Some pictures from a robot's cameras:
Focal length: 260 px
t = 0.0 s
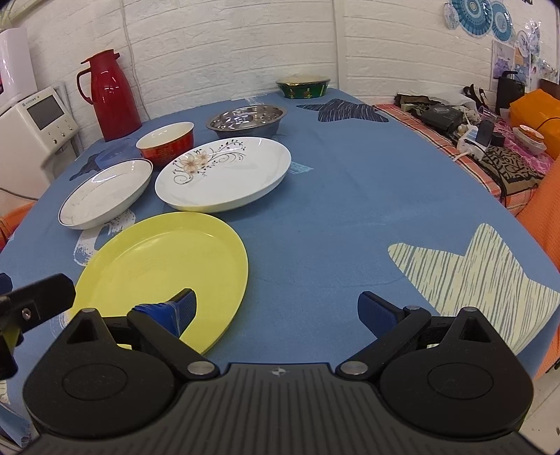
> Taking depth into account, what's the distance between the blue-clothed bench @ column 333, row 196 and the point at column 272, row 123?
18.4 cm
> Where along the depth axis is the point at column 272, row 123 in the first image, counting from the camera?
40.4 cm
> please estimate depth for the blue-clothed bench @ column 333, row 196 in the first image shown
30.3 cm
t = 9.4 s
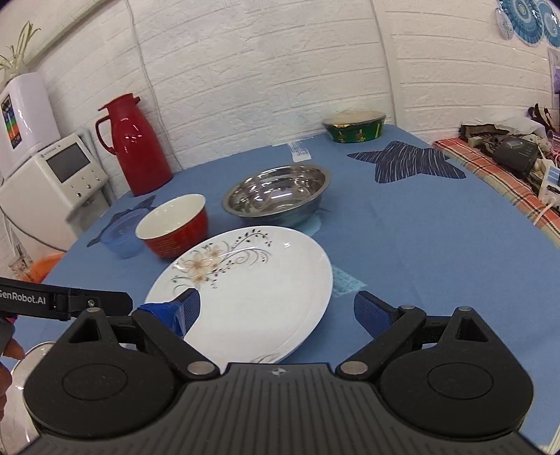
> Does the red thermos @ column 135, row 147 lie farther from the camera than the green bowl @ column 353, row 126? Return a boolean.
true
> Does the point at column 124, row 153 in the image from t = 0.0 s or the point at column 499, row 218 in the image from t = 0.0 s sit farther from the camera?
the point at column 124, row 153 in the image from t = 0.0 s
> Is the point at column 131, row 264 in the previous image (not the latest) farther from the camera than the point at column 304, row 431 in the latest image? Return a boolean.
true
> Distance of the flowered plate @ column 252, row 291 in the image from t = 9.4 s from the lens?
25.3 cm
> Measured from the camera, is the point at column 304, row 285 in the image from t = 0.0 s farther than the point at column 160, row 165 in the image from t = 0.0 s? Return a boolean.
false
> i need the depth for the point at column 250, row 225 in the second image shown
31.6 cm
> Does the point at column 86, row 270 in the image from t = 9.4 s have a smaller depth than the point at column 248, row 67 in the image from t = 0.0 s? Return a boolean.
true
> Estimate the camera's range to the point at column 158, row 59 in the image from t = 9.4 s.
58.6 cm
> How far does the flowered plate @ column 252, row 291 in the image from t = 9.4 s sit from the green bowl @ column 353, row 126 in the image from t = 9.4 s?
45.6 cm
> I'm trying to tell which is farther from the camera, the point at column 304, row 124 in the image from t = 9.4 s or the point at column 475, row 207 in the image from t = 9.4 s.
the point at column 304, row 124 in the image from t = 9.4 s
